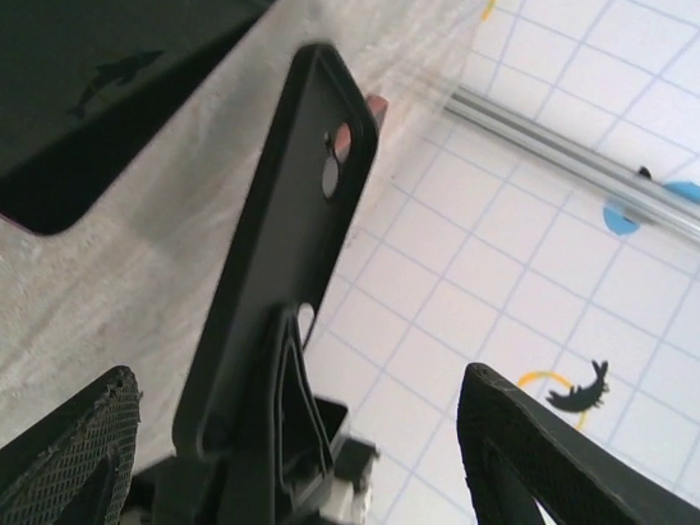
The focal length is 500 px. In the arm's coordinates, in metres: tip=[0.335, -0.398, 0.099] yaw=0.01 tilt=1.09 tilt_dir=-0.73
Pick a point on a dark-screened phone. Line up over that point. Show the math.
Dark-screened phone: at (77, 53)
Going straight down, the gripper lands at: (13, 180)
Offset right in the picture ≈ 0.029 m
Offset up in the picture ≈ 0.017 m
Picture right, in the arm's axes = (cos(yaw), sin(yaw)) = (cos(0.01), sin(0.01)) = (1.000, 0.010)
Picture up, in the arm's axes = (-sin(yaw), cos(yaw)) = (-0.010, 1.000)
Move = offset right · picture right + offset up · picture up = 0.029 · (1.000, 0.010) + 0.017 · (-0.010, 1.000) = (0.029, 0.017) m
Target = tip + move = (0.335, -0.398) + (0.029, 0.017) = (0.364, -0.381) m
Length of the move = √(0.029² + 0.017²) = 0.034 m
Lined up to begin with (within 0.02 m)? 0.034 ≥ 0.02, so no
